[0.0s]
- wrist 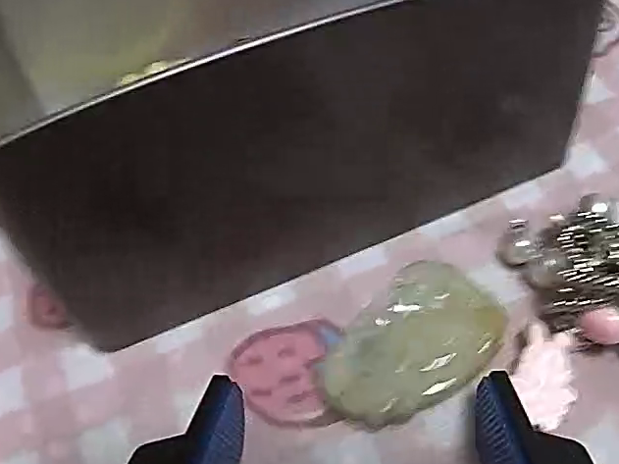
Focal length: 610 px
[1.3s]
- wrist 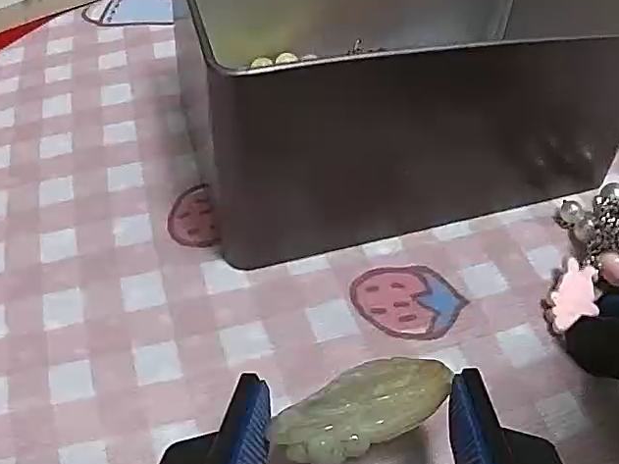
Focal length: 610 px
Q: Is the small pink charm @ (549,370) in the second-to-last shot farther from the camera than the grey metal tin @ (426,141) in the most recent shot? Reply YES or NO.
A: NO
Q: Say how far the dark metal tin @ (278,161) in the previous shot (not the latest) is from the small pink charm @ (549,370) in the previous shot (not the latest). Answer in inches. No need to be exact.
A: 3 in
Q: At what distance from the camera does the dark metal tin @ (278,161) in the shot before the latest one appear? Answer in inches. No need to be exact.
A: 5 in
